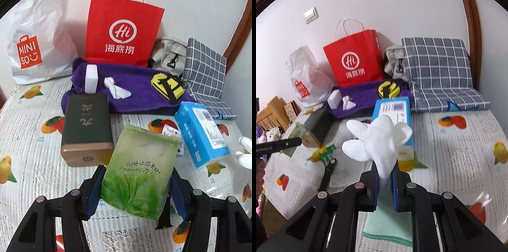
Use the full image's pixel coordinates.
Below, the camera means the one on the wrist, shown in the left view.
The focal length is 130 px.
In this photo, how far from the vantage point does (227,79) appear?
1.736 feet

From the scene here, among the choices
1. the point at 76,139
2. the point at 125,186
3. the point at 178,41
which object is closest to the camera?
the point at 125,186

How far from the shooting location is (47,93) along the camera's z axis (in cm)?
30.4

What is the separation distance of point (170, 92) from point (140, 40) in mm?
203

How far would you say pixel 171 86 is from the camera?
37.5 centimetres

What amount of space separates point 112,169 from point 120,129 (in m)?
0.174

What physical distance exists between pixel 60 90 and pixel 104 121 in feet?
0.736

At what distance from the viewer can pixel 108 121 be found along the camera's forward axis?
20.1cm

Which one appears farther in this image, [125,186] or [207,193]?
[207,193]

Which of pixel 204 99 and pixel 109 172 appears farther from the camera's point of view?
pixel 204 99

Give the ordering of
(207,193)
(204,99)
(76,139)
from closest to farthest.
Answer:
(76,139)
(207,193)
(204,99)

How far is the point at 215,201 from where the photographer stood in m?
0.058

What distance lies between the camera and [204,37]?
419 mm

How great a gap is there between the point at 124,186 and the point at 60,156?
170 mm

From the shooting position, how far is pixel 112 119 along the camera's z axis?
284 millimetres

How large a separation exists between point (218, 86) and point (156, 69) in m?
0.305

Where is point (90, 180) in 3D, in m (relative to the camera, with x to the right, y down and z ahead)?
(-0.028, 0.042, 0.089)

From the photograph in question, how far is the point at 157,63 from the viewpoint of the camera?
0.444 metres

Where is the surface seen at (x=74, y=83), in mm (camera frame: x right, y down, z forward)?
(-133, -109, 289)

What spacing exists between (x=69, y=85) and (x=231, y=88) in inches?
31.44

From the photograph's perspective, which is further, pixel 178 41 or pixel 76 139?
pixel 178 41

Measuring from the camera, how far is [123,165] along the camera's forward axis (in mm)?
100

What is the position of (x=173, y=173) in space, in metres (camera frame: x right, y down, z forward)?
(0.039, 0.039, 0.094)
